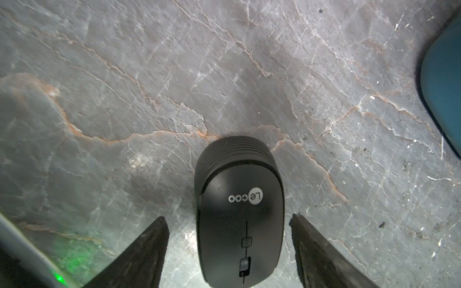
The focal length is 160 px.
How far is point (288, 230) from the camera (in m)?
0.133
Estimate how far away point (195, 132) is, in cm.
11.9
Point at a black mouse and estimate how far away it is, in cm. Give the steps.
Location: (241, 217)
Opposite edges: (196, 214), (284, 209)
Apparent span = √((284 − 196)² + (214 − 209)²) = 88 px
True span ≈ 5.7 cm
Depth = focal length × true span / apparent span = 160 × 5.7 / 88 = 10.4 cm
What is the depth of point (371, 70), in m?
0.147
